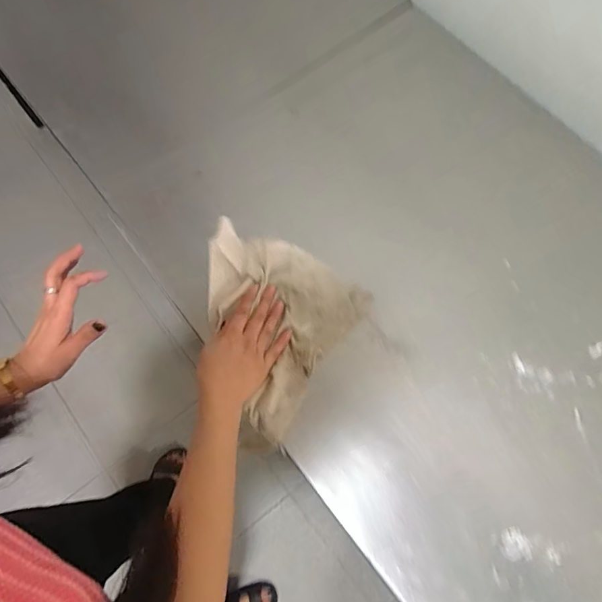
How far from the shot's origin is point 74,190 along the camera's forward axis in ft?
6.094

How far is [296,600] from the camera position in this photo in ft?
3.641

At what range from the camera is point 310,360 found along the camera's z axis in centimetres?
49.9

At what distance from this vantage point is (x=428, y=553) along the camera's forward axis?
0.444 m

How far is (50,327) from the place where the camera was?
1.426 feet

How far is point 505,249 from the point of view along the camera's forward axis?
1.941 feet

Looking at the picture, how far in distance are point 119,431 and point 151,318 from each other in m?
0.370

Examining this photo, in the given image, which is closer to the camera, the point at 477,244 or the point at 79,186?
the point at 477,244

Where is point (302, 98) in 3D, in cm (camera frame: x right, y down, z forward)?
(-0.2, -30.3, 67.0)

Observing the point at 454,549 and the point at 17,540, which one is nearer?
the point at 17,540

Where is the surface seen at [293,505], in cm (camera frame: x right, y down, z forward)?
(-2.6, 61.0, 117.5)

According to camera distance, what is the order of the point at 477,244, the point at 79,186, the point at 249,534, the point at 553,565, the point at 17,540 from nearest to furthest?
1. the point at 17,540
2. the point at 553,565
3. the point at 477,244
4. the point at 249,534
5. the point at 79,186

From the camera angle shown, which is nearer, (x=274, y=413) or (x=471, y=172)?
(x=274, y=413)

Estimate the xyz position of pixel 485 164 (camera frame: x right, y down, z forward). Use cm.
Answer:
(25.8, -18.8, 63.1)

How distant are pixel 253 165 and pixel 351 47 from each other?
25.3cm

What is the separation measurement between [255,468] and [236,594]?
340 mm

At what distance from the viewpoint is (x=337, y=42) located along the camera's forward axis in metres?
0.711

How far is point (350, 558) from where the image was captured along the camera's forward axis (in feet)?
3.757

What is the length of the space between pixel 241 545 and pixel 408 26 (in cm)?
124.9

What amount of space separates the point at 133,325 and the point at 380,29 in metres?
0.993

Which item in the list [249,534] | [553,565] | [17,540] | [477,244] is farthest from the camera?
[249,534]

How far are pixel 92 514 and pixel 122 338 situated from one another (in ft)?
2.130

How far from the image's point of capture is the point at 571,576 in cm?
43.6
